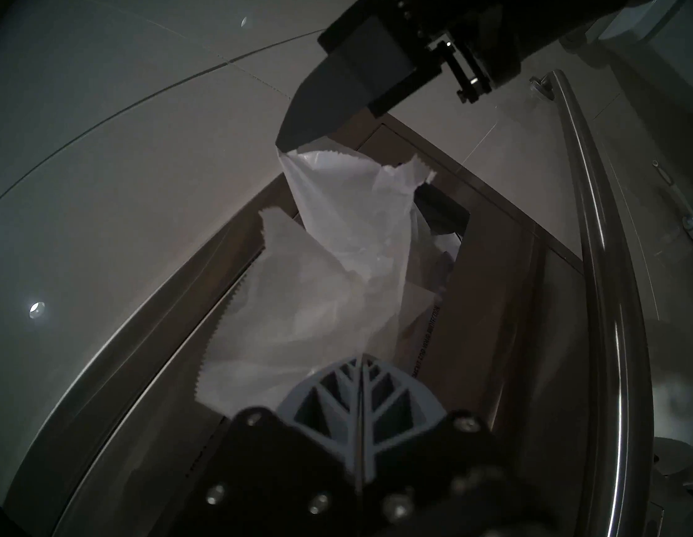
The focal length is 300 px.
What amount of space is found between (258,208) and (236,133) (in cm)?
7.5

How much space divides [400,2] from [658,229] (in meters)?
0.787

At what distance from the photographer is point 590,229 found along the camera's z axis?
9.30 inches

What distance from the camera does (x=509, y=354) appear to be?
0.650ft

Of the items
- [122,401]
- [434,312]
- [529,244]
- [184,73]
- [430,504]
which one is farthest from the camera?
[529,244]

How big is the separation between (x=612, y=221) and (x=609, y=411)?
0.179m

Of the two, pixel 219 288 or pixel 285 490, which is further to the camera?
pixel 219 288

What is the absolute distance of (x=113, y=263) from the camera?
5.52 inches

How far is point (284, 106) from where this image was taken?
0.247m

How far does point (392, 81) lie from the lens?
4.34 inches

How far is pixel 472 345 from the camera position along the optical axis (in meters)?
0.189

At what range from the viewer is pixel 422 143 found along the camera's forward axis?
0.917ft

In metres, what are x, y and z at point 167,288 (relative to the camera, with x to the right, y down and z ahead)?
(-0.085, 0.009, 0.139)

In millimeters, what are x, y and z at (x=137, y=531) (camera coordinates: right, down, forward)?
(-80, 98, 87)

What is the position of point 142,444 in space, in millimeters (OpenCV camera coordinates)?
(-81, 69, 105)

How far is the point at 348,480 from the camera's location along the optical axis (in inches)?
2.31

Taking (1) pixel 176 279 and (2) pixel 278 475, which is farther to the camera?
(1) pixel 176 279

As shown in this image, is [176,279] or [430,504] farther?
[176,279]

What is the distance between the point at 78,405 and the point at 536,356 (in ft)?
0.892

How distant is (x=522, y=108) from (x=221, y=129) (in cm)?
53.3

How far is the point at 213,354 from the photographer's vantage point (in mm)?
128

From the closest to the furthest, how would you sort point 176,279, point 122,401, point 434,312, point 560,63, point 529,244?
point 122,401 < point 176,279 < point 434,312 < point 529,244 < point 560,63

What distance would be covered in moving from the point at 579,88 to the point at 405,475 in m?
1.144
